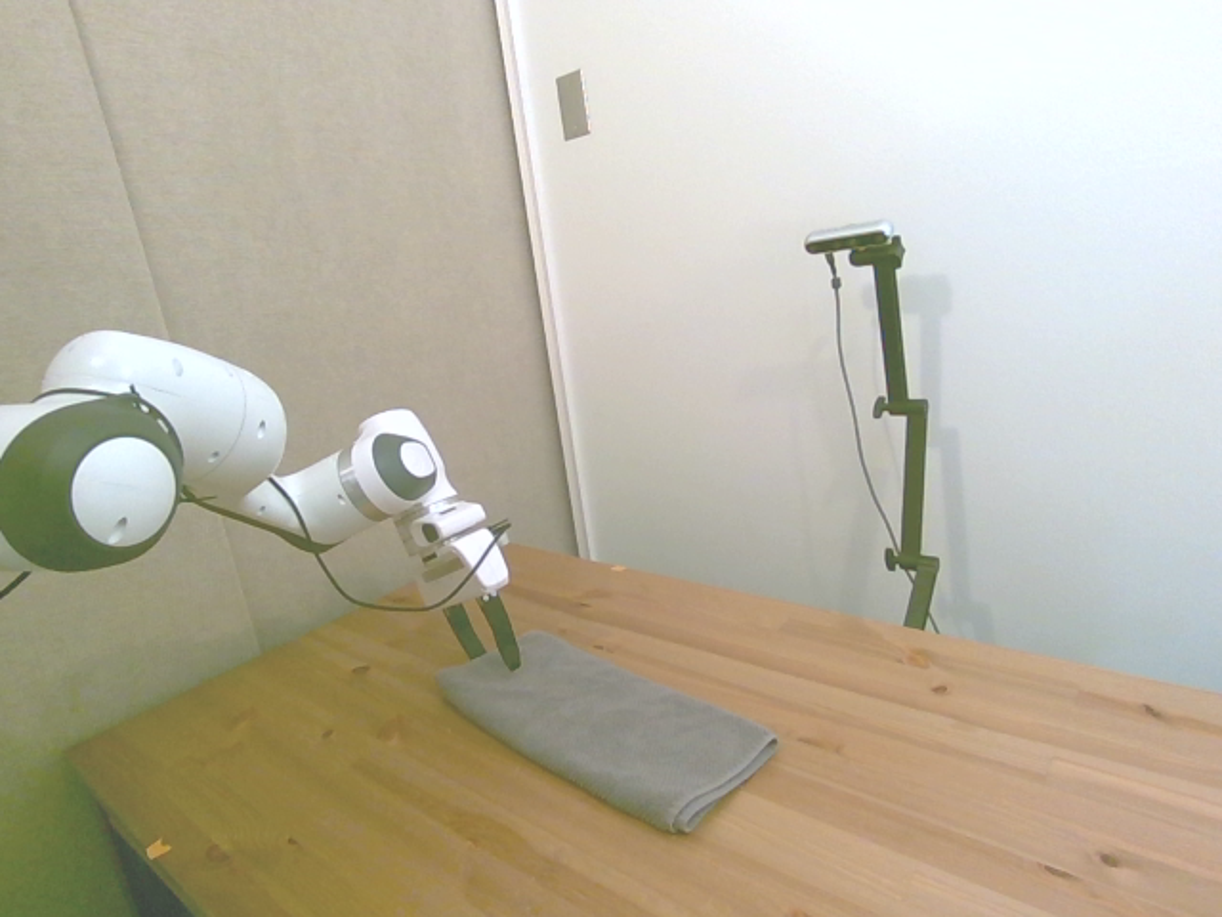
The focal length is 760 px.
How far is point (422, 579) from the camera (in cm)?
100.7
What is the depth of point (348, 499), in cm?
83.6
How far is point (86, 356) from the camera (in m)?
0.540
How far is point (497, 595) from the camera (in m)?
0.911
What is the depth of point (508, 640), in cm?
91.7
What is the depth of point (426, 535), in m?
0.905
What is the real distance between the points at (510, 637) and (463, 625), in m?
0.098
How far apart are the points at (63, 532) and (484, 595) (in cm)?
50.2
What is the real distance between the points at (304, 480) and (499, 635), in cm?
28.8
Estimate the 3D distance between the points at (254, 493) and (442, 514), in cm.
21.6
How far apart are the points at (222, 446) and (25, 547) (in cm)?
17.8
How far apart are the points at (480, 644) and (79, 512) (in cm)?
60.2
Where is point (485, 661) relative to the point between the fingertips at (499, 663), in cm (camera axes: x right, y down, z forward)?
-2.2, 0.6, 3.3
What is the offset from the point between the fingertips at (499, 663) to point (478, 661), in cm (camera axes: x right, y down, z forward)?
-3.1, 0.5, 2.7
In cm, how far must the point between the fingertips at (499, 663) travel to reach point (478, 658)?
4.3
